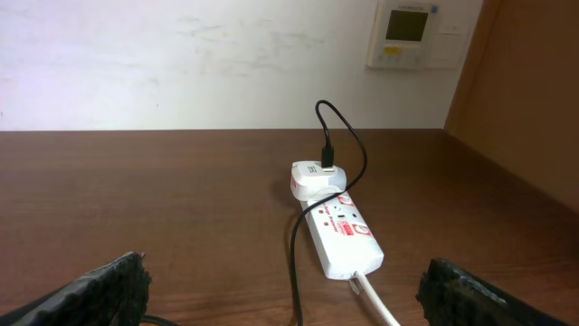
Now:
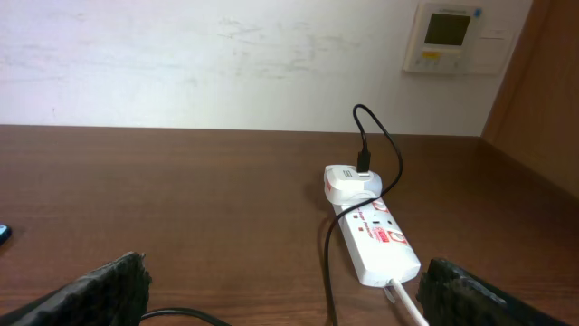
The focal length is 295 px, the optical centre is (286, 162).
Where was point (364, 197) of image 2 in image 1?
[329, 192]
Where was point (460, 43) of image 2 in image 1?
[419, 39]
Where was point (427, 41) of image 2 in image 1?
[388, 37]
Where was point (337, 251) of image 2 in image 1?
[304, 246]
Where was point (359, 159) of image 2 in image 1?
[323, 155]
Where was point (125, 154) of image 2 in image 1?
[83, 159]
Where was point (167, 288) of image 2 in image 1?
hidden
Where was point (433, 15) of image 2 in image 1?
[393, 12]
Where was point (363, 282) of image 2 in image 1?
[328, 276]
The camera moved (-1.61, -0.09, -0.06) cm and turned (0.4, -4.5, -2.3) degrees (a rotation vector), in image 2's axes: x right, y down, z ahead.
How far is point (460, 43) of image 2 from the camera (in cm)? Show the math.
Same point in image 1: (419, 39)
Lens distortion: small
With the camera's turn undone = (419, 39) rotated by (-0.4, 4.5, 2.3) degrees = (453, 43)
Disparity in x = 453 - 460 = -7 px, too small to triangulate
Depth ≈ 56.7 cm
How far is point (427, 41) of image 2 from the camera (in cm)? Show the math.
Same point in image 1: (388, 37)
Lens distortion: small
With the camera's turn undone = (388, 37) rotated by (-0.4, 4.5, 2.3) degrees = (419, 40)
Disparity in x = 419 - 427 = -8 px, too small to triangulate
Depth ≈ 55.6 cm
